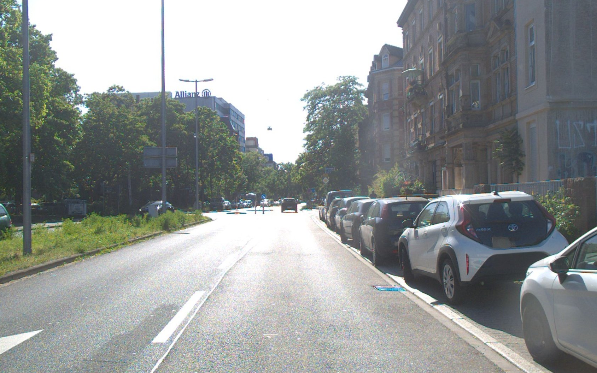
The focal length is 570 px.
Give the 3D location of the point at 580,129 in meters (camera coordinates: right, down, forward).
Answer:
(10.26, -1.96, 20.81)

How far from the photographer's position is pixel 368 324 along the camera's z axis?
23.4 ft

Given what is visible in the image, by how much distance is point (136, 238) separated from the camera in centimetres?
1959

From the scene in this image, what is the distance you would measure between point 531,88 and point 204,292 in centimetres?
1759

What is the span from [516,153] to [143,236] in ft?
49.9

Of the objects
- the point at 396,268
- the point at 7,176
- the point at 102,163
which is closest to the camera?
the point at 396,268

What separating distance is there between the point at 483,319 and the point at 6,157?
41.4m

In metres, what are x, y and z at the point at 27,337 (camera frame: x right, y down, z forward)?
(-2.97, 1.58, 6.24)

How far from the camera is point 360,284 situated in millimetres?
10380

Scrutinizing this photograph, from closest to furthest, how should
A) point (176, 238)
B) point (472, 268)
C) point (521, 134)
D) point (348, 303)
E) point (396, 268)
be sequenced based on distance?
point (472, 268) → point (348, 303) → point (396, 268) → point (176, 238) → point (521, 134)

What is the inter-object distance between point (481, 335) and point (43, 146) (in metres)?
46.1

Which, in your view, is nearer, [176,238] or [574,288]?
[574,288]

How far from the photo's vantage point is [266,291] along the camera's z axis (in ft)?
30.8

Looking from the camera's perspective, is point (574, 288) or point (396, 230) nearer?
point (574, 288)

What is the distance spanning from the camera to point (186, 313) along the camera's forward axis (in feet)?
24.9

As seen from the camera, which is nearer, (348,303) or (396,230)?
(348,303)

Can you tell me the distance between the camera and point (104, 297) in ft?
28.7

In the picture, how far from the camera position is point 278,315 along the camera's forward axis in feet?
24.6

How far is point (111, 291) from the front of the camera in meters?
9.32

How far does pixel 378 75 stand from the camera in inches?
2700

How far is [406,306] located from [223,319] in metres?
2.76

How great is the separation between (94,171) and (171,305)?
5253 centimetres

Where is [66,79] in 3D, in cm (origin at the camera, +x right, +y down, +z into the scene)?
(-1945, -854, 4779)
